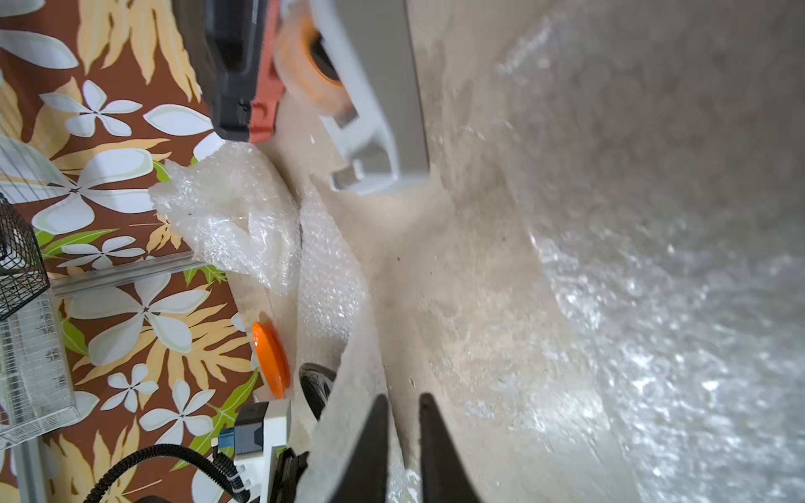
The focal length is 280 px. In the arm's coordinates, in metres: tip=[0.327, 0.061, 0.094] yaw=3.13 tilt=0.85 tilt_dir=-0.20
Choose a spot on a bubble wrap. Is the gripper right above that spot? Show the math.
Bubble wrap: pixel (224, 201)
Going straight down, the gripper lands at: (521, 319)
Error right in the picture ≈ -0.304 m
Error up in the picture ≈ 0.027 m
Picture right, in the arm's axes = (cos(yaw), sin(yaw)) = (cos(3.13), sin(3.13)) = (-1.000, 0.012)
Picture up, in the arm's axes = (-sin(yaw), cos(yaw)) = (-0.012, -1.000)
Move = error right × picture right + error up × picture up = -0.304 × (-1.000, 0.012) + 0.027 × (-0.012, -1.000) = (0.304, -0.031) m
Target = tip + move = (0.327, 0.061) + (0.304, -0.031) = (0.631, 0.030) m
Distance to move = √(0.304² + (-0.031)²) = 0.306 m
Lined up (within 0.02 m)? 0.306 ≥ 0.02, so no
